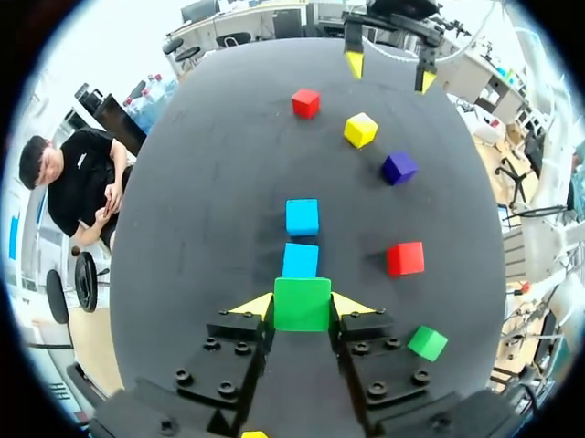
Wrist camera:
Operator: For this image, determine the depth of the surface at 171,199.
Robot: ~23.4 cm
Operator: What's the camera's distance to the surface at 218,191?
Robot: ~23.2 cm
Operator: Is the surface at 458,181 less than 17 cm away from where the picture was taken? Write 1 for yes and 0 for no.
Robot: 0
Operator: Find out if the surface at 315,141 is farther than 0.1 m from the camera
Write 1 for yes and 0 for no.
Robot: 1
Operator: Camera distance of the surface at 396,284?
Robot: ~18.8 cm
